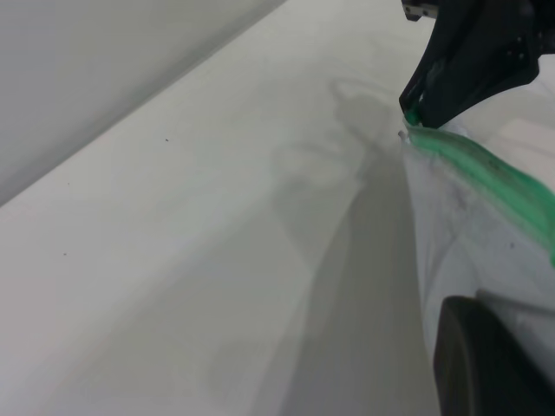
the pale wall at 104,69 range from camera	37.3 centimeters
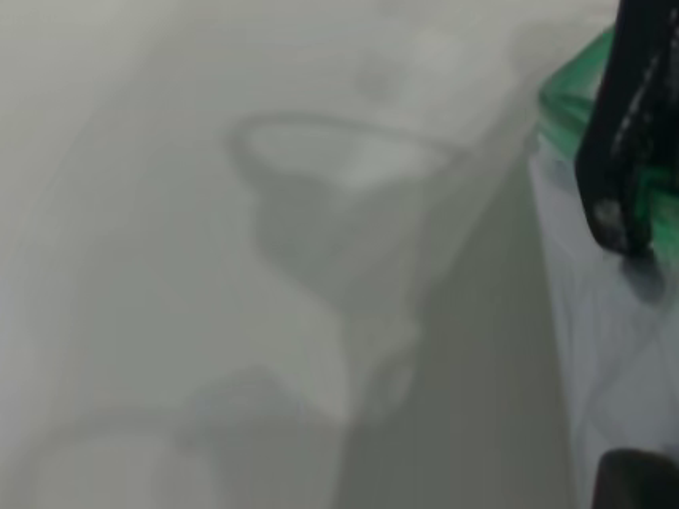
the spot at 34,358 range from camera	23.9 centimeters
